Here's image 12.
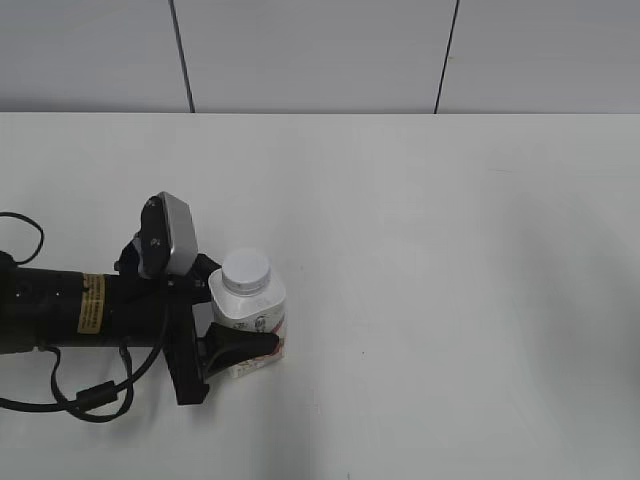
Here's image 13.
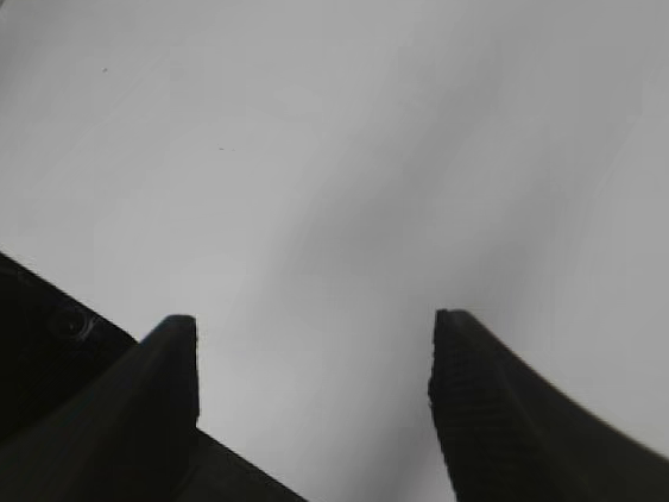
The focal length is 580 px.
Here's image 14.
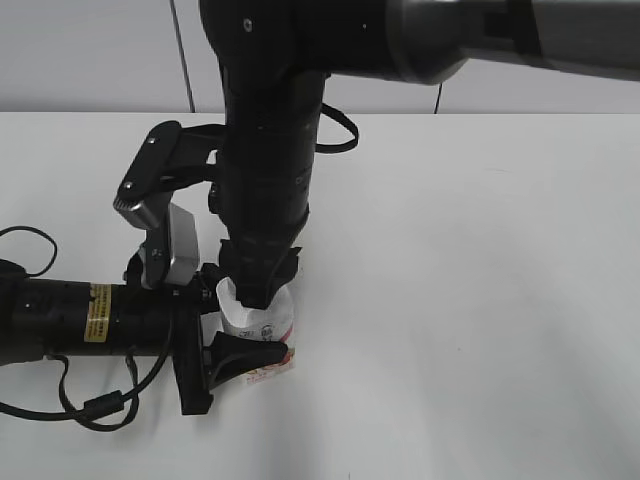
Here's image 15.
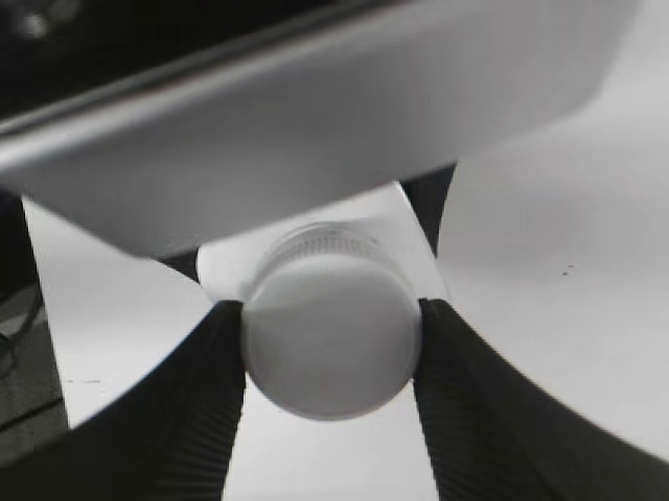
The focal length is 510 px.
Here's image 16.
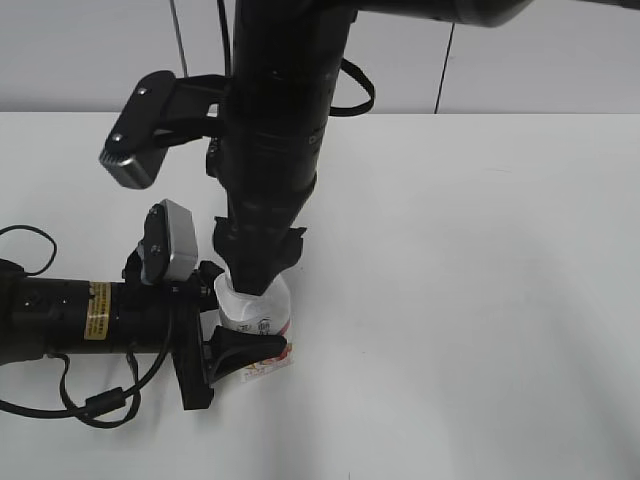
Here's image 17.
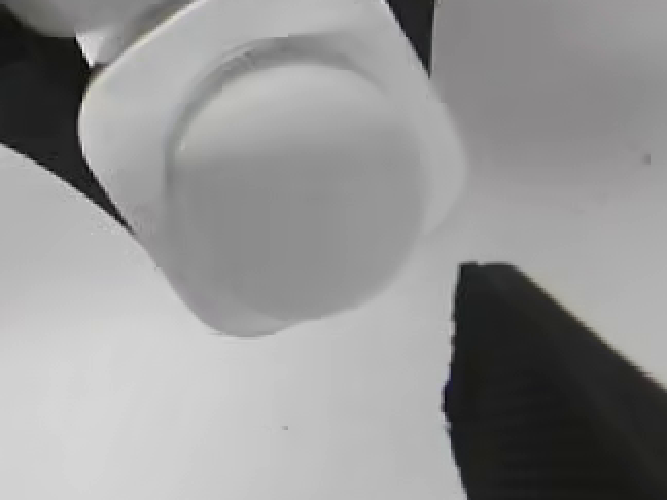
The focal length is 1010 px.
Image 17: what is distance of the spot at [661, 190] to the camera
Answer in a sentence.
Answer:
The z-distance from the camera to the spot at [661, 190] is 289 millimeters.
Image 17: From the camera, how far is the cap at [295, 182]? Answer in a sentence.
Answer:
The camera is separated from the cap at [295, 182] by 153 millimeters.
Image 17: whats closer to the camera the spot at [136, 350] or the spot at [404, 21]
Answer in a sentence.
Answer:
Of the spot at [136, 350] and the spot at [404, 21], nearest the camera position is the spot at [404, 21].
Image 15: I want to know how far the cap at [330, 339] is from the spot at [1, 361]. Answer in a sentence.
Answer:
A string stretched from the cap at [330, 339] to the spot at [1, 361] would measure 219 millimeters.
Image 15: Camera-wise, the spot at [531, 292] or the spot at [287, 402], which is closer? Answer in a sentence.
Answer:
Checking the spot at [531, 292] against the spot at [287, 402], the one with less depth is the spot at [287, 402].
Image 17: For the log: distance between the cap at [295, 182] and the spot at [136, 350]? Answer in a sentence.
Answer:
The distance from the cap at [295, 182] to the spot at [136, 350] is 148 millimeters.
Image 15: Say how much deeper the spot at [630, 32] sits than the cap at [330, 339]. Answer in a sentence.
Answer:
The additional distance from the camera to the spot at [630, 32], beyond the cap at [330, 339], is 99 millimeters.
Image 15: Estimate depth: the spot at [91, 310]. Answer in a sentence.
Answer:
The spot at [91, 310] has a depth from the camera of 241 millimeters.
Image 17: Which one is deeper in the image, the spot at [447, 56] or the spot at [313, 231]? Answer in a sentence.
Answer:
Comparing how far the spot at [313, 231] and the spot at [447, 56] are from the camera, the farther is the spot at [447, 56].
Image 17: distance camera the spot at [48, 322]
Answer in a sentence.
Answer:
From the lens, the spot at [48, 322] is about 282 millimeters away.
